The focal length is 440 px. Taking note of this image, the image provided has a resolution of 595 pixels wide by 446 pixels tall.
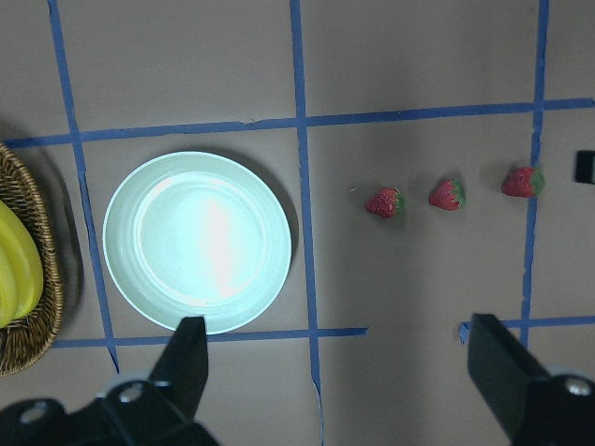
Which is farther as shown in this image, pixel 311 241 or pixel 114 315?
pixel 114 315

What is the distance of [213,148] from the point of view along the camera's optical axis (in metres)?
0.455

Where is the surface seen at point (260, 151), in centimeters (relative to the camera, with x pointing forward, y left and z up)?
(45.4, 3.9, 7.4)

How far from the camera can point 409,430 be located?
0.526 m

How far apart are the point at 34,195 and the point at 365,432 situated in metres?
0.454

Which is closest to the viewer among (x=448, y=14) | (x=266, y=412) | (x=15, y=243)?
(x=448, y=14)

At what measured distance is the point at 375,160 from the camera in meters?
0.451

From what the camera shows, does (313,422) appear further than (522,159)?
Yes

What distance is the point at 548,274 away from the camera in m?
0.473

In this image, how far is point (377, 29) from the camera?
1.379 feet

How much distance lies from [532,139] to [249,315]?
1.138 feet

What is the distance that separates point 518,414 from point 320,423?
0.463m

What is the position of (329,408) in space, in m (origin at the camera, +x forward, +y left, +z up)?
(0.524, -0.038, -0.222)

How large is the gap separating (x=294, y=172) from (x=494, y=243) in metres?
0.227

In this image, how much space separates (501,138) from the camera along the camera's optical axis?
1.445 ft

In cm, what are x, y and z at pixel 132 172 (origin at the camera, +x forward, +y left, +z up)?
(43.8, 16.4, 5.0)

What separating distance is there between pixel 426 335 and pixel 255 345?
19.6 cm

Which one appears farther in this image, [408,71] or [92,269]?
[92,269]

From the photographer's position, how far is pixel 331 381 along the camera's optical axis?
51.5 cm

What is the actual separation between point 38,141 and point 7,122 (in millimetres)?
37

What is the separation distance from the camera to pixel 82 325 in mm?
511

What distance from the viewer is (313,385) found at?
1.696 ft

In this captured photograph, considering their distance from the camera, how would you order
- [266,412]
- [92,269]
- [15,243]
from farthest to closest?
[266,412]
[92,269]
[15,243]
